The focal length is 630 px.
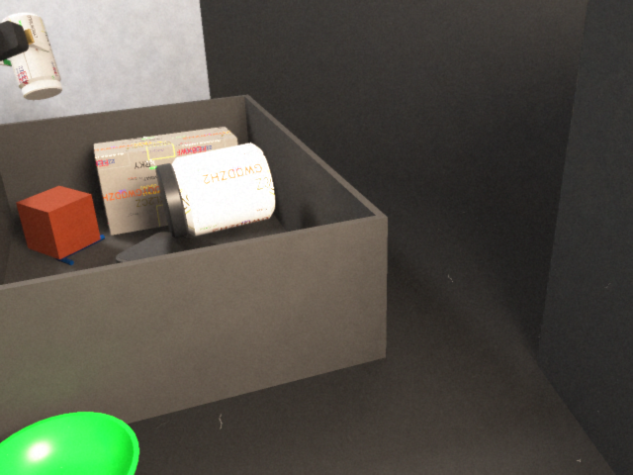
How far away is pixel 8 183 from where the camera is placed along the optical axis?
0.72 metres

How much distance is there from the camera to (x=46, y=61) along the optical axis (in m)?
1.07

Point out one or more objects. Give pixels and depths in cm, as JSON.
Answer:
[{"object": "jar", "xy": [36, 62], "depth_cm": 106.2}, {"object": "cube", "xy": [58, 222], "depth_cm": 63.8}]

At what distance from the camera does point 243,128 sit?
0.79 meters

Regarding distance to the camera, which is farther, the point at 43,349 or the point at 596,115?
the point at 43,349

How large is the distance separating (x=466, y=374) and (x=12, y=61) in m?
0.95

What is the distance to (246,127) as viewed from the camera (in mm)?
792

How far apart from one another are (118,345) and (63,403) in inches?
2.09

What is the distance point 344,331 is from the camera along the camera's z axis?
1.543 ft

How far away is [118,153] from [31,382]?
0.32 m

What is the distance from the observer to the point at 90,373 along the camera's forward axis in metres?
0.41

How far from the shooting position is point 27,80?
1.06 meters

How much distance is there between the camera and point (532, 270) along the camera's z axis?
607 millimetres

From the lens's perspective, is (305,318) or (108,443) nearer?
(108,443)

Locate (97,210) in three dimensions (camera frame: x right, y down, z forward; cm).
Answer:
(-26.6, -3.3, 77.1)

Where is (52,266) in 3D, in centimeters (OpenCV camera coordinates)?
(-26.8, 3.0, 64.5)

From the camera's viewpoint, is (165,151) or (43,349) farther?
(165,151)

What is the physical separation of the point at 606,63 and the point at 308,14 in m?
0.57
